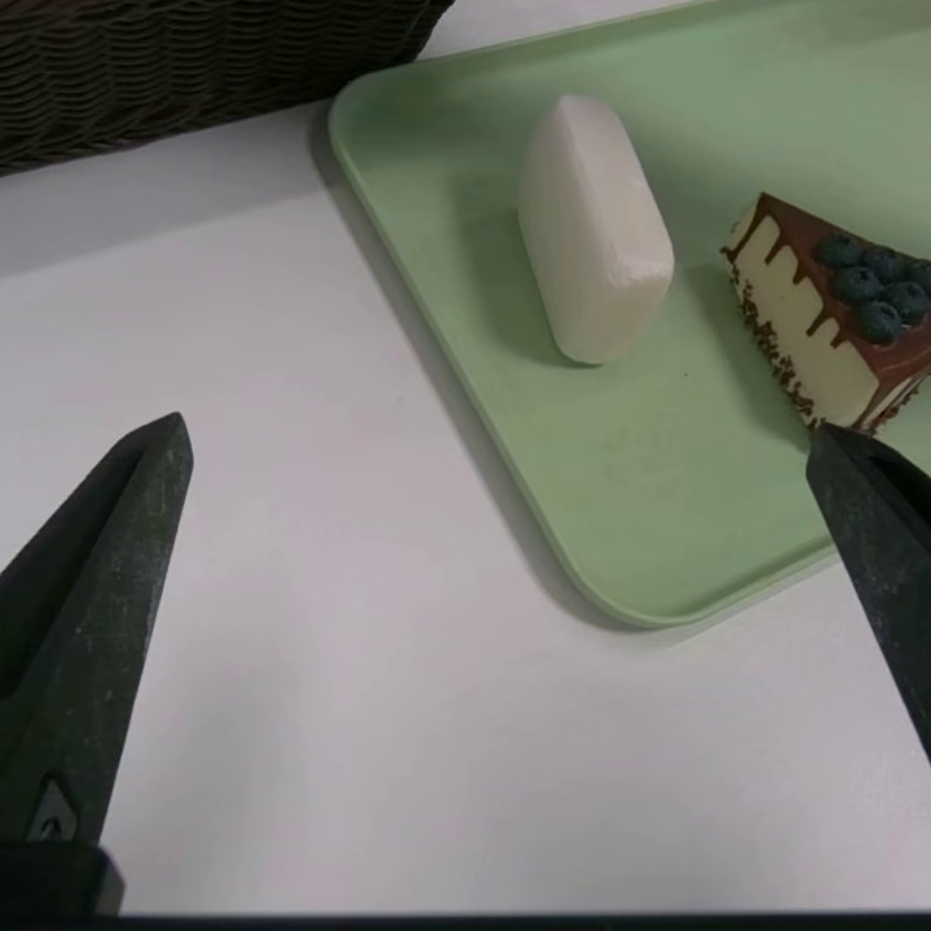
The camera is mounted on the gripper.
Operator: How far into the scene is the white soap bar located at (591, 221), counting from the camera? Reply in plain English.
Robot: It's about 282 mm away.
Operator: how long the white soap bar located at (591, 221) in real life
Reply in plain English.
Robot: Probably 92 mm.
